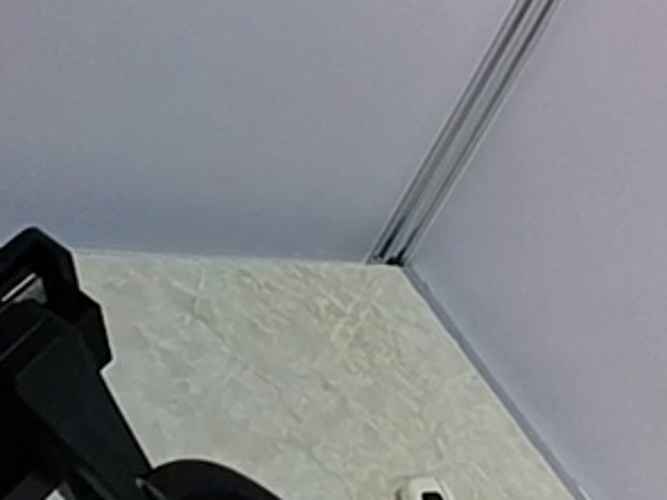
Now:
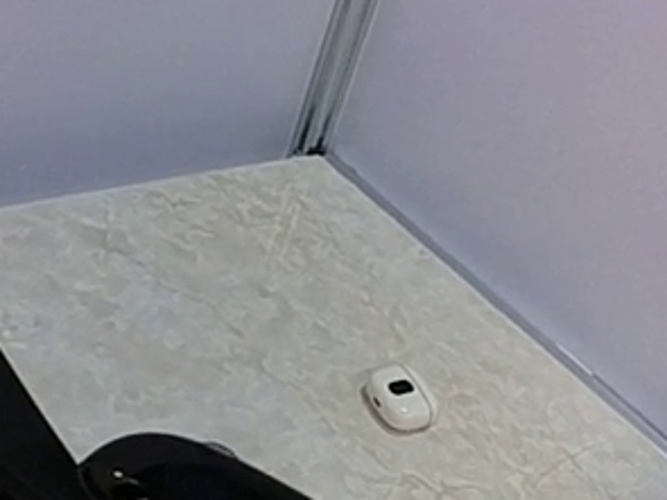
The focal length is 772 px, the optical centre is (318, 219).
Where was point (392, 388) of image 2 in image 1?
[424, 497]
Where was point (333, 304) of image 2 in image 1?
[385, 409]
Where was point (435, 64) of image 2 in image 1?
[522, 207]
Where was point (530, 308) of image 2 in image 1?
[561, 449]
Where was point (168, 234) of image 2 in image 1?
[250, 313]
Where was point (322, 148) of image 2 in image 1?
[401, 260]
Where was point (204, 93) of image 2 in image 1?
[306, 189]
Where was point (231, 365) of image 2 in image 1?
[285, 446]
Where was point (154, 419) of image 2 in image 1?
hidden
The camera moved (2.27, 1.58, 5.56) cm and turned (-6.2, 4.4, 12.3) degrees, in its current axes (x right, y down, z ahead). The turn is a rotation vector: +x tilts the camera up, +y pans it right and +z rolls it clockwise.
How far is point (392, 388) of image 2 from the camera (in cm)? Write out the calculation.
In image 1: (424, 497)
Lens distortion: too large to triangulate
Depth ~ 54.2 cm
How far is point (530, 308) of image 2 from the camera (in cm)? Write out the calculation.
In image 1: (561, 449)
Lens distortion: too large to triangulate
Depth ~ 71.4 cm
